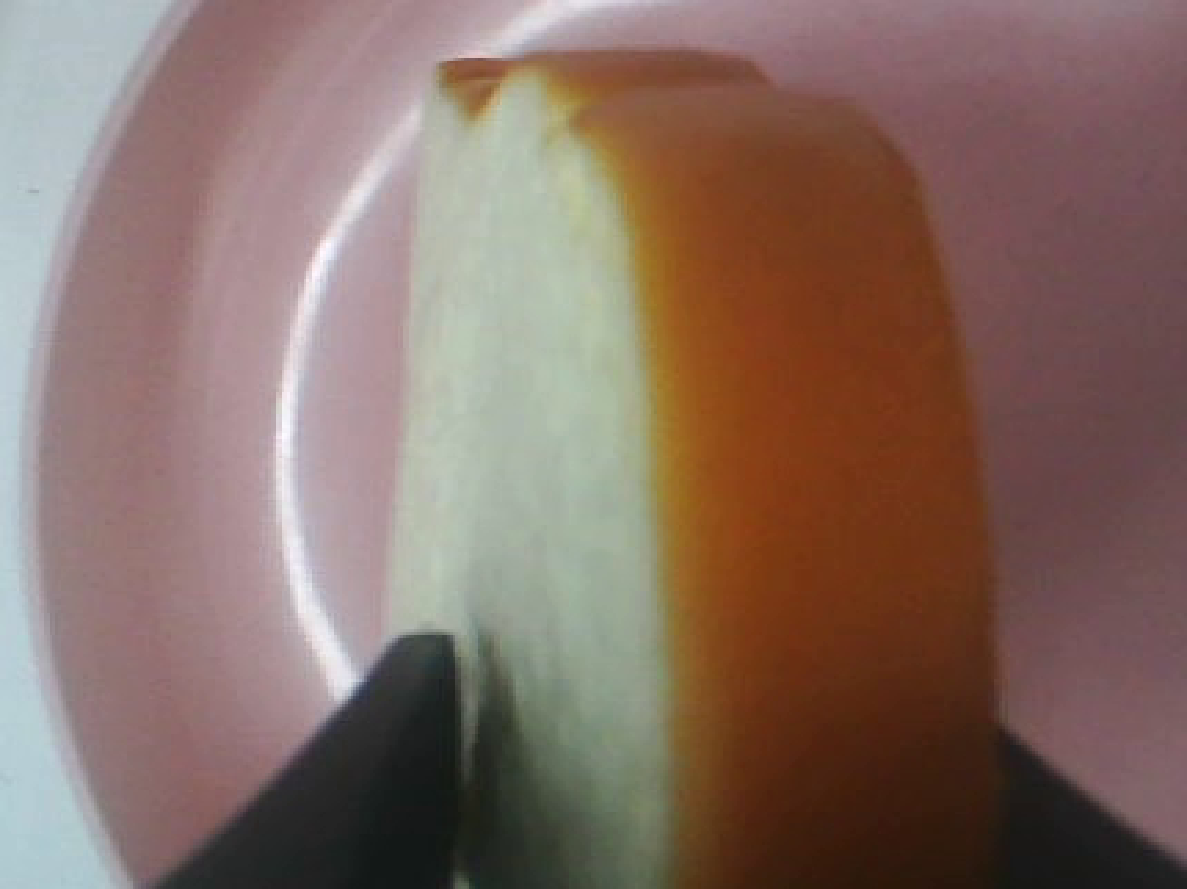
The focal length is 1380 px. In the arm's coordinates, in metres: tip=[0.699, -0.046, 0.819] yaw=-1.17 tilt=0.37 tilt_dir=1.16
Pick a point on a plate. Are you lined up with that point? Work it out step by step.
Plate: at (1160, 1)
Going straight down, the gripper lands at: (616, 725)
Offset right in the picture ≈ 0.050 m
Offset up in the picture ≈ 0.070 m
Picture right, in the arm's axes = (cos(yaw), sin(yaw)) = (cos(-1.17), sin(-1.17)) = (0.390, -0.921)
Picture up, in the arm's axes = (-sin(yaw), cos(yaw)) = (0.921, 0.390)
Move = offset right × picture right + offset up × picture up = 0.050 × (0.390, -0.921) + 0.070 × (0.921, 0.390) = (0.084, -0.019) m
New position = tip + move = (0.699, -0.046) + (0.084, -0.019) = (0.783, -0.065) m
Length of the move = √(0.084² + (-0.019)²) = 0.086 m
Lined up (within 0.02 m)? 0.086 ≥ 0.02, so no
